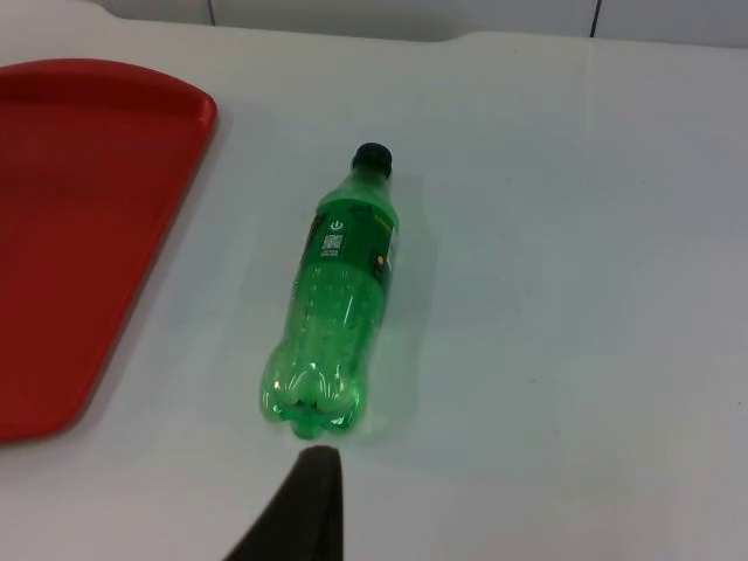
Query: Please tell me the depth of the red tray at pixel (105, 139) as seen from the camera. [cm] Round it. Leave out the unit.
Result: 63
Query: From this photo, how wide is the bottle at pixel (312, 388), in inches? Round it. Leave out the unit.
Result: 2
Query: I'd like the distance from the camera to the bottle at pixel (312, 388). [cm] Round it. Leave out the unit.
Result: 41
